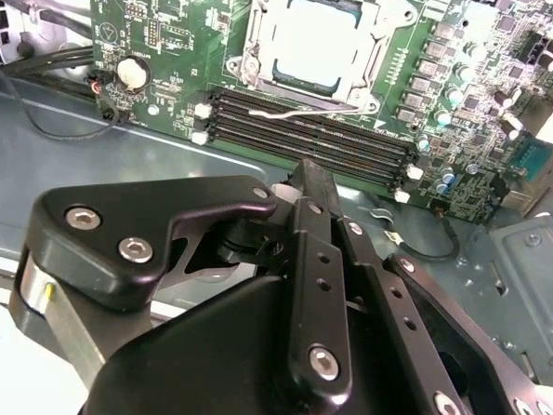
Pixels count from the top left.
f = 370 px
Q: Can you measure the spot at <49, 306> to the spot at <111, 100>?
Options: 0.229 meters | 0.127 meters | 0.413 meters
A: 0.229 meters
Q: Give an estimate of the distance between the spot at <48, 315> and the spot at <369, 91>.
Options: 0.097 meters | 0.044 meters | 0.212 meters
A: 0.212 meters
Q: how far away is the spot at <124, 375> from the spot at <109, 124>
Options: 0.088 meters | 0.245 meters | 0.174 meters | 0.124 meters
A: 0.245 meters
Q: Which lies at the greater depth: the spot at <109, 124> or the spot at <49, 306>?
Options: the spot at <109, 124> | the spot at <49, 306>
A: the spot at <109, 124>
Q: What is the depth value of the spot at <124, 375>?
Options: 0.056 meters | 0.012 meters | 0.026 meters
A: 0.056 meters
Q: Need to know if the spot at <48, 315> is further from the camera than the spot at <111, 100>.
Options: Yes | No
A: No
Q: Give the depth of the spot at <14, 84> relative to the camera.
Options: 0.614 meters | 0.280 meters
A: 0.280 meters
